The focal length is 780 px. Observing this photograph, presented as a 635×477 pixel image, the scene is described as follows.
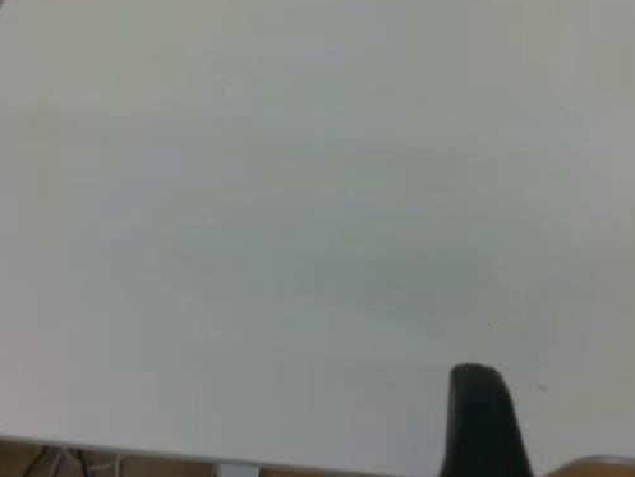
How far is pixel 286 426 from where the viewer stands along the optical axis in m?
0.470

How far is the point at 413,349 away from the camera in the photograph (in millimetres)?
486

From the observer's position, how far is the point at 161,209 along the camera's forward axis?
0.538m

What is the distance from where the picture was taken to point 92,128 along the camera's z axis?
0.570 meters

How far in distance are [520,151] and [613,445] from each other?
20.5 cm

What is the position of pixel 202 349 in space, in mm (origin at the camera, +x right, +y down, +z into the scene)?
(-72, 70, 493)

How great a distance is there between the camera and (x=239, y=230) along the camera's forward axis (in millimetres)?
528

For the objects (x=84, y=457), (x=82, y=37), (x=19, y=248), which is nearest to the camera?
(x=19, y=248)

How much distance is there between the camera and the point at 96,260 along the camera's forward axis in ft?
1.720

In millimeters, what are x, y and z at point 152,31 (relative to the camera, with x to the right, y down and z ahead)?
(-125, -158, 606)

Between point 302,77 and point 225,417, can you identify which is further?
point 302,77

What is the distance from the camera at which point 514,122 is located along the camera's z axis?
55.4 centimetres

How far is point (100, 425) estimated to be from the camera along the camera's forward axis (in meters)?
0.476

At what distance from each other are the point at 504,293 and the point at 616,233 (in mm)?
88

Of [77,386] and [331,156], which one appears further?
[331,156]

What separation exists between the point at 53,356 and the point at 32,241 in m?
0.084

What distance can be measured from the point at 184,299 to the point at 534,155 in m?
0.259

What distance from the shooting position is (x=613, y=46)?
0.579 m

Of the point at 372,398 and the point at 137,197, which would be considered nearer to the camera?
the point at 372,398

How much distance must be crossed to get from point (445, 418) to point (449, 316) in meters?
0.394

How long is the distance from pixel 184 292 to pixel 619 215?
0.292 meters

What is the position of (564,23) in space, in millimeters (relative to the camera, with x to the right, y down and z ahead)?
(187, -163, 590)

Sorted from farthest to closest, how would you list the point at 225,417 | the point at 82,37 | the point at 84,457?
the point at 84,457 → the point at 82,37 → the point at 225,417
